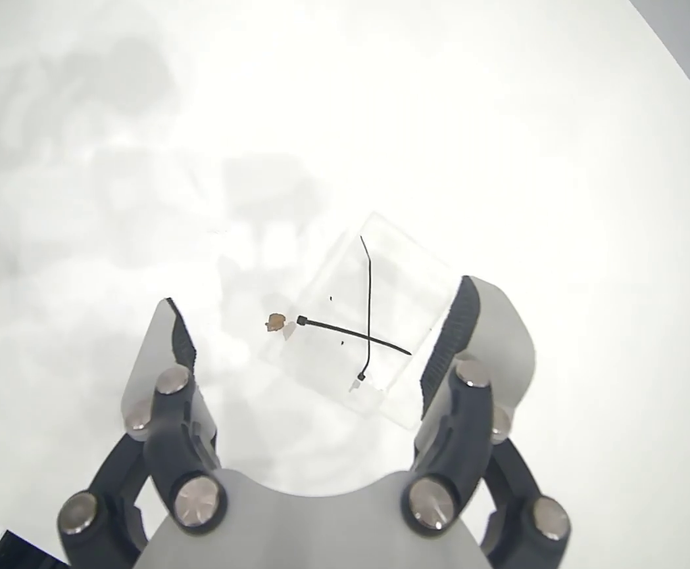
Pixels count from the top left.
How far is the white table at (473, 90) from me, looking through this camera?
22.0 cm
Along the optical axis, what's the offset from pixel (437, 152) to pixel (631, 550)?
8.6 cm
Estimate the distance that separates the white table at (473, 90) and pixel (631, 550).
44.8 cm
Going by depth from the camera, is the small brown scrap at (275, 320) the nearer one relative to pixel (662, 426)? (yes/no)
yes
I want to know how far pixel (455, 197) is from the camera.
22.8 cm
Which one is more in the foreground, pixel (645, 137) or pixel (479, 304)?
pixel (479, 304)
Estimate the distance from the camera to pixel (51, 154).
17.3 cm
